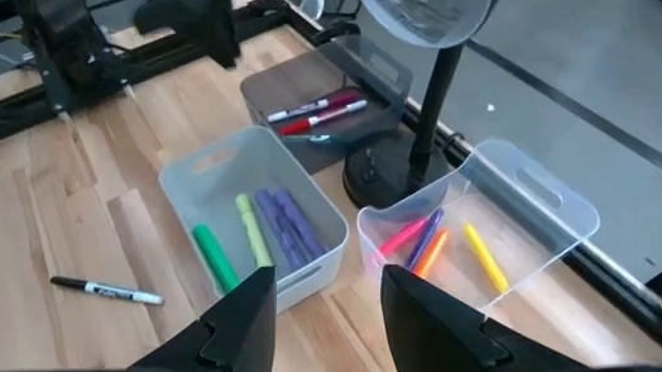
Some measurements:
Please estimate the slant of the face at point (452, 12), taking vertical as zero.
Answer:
approx. 42°
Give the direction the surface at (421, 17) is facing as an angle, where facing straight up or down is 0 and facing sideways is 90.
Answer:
approx. 31°
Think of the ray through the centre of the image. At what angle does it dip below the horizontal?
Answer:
approx. 51°
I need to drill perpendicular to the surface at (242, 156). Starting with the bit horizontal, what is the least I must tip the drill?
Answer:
approx. 17°
